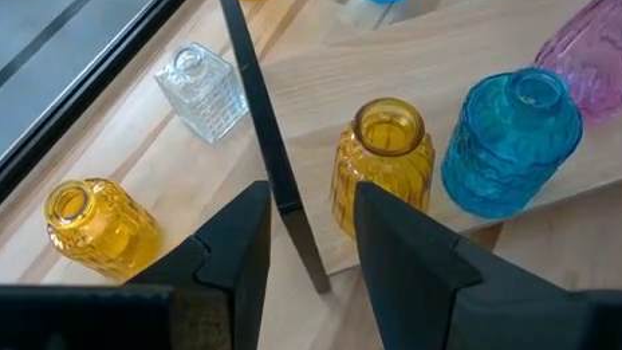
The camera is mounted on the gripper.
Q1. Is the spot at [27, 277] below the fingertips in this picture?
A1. Yes

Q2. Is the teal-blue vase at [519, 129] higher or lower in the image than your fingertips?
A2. Higher

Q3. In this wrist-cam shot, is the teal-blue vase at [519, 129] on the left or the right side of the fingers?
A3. Right

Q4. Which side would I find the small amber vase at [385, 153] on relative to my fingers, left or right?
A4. Right

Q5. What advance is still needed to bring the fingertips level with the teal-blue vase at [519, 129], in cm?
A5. 12 cm

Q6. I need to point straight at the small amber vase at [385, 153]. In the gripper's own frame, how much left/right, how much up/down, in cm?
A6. 4 cm to the right, then 3 cm down

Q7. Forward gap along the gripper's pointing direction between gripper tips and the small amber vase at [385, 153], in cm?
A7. 10 cm

